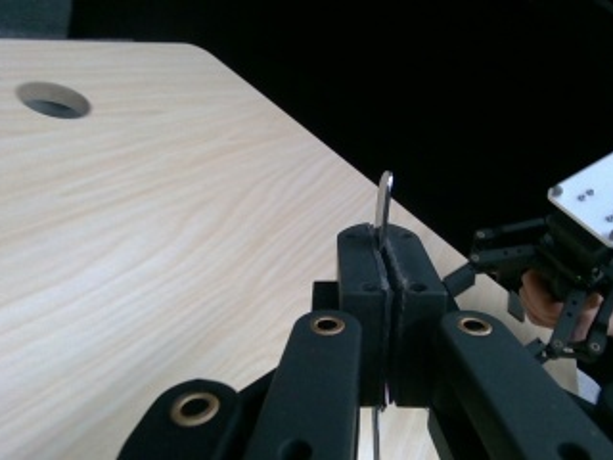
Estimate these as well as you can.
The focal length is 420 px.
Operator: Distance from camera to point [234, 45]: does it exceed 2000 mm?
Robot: no
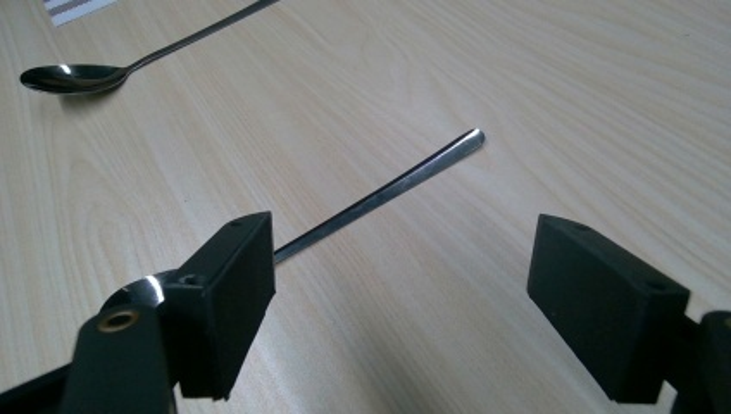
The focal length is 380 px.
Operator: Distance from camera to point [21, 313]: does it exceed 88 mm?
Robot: yes
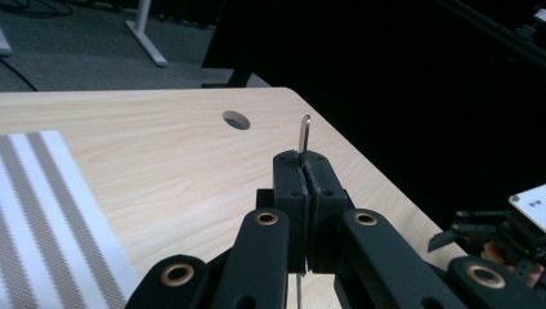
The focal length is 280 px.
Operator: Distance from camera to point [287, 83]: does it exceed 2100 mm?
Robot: no
